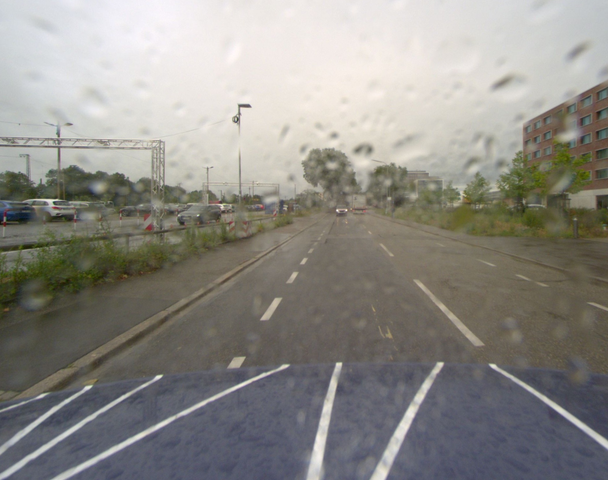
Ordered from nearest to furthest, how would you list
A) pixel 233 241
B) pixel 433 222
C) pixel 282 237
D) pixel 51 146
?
pixel 51 146 < pixel 233 241 < pixel 282 237 < pixel 433 222

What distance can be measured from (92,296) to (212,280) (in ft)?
7.02

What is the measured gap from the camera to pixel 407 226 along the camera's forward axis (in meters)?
20.0

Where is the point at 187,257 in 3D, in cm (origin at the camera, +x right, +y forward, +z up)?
(-307, 872, -43)

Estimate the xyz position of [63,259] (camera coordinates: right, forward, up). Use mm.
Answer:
(-4335, 6159, -314)

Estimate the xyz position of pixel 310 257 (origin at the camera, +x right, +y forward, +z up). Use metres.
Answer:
(0.30, 9.89, -0.55)

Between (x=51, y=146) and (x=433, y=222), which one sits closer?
(x=51, y=146)

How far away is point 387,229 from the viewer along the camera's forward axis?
57.5ft

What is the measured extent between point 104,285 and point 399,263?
656cm

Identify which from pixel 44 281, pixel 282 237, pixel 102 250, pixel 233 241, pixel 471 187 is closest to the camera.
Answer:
pixel 44 281

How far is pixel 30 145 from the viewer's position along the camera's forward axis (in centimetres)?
1075

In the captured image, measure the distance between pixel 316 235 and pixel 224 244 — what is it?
5.86 m

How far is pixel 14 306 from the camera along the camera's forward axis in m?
5.13

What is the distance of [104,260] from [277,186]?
22187 mm

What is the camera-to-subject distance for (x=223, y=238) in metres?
12.9

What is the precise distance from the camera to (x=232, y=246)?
13.0m

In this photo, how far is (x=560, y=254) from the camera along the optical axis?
8462 mm

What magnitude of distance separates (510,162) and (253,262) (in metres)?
25.4

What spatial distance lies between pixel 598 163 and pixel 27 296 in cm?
6163

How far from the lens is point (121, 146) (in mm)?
10271

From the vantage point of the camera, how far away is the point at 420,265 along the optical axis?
7.59 m

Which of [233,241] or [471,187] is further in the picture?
[471,187]

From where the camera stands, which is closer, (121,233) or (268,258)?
(268,258)
